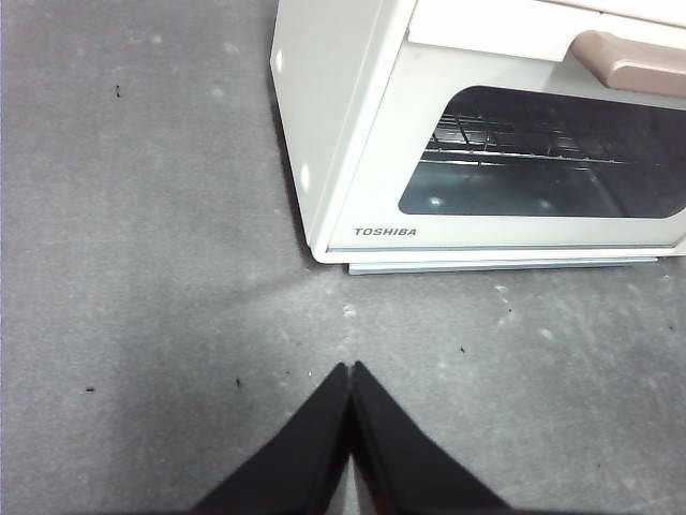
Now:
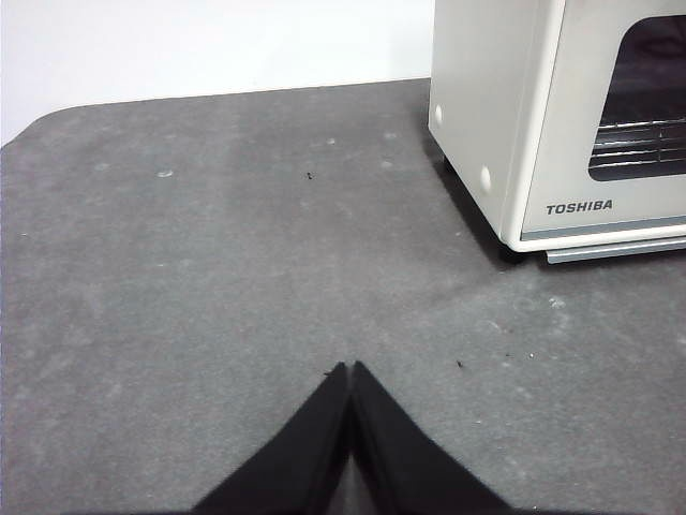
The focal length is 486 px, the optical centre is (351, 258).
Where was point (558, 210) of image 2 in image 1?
[366, 233]
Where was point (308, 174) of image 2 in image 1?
[116, 88]
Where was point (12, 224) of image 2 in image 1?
out of view
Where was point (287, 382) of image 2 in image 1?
[40, 399]
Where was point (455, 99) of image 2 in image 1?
[294, 59]
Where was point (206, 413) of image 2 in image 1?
out of view
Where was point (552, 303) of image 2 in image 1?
[345, 311]
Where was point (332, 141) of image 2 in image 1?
[158, 39]
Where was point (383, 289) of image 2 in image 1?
[177, 277]
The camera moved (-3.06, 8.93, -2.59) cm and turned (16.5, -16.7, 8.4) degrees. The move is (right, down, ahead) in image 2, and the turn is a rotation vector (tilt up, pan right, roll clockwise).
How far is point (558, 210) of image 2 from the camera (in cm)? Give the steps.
In image 1: (366, 233)
Lens distortion: small
Without the rotation = (366, 233) rotated by (-16.5, 16.7, -8.4) degrees = (523, 365)
Disparity in y = 365 - 210 = 155 px
Pixels from centre = 365 - 258 = 107 px
Depth = (focal length * move down - pixels from centre * move ahead) / disparity = (486 * 8.93 - 107 * (-2.59)) / 155 = (4339.98 - (-277.13)) / 155 = 4617.11 / 155 = 29.8 cm
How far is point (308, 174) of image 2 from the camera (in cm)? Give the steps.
In image 1: (116, 88)
Lens distortion: small
Without the rotation = (116, 88) rotated by (-16.5, 16.7, -8.4) degrees = (270, 264)
Disparity in y = 264 - 174 = 90 px
Pixels from centre = 264 - 258 = 6 px
Depth = (focal length * move down - pixels from centre * move ahead) / disparity = (486 * 8.93 - 6 * (-2.59)) / 90 = (4339.98 - (-15.54)) / 90 = 4355.52 / 90 = 48.4 cm
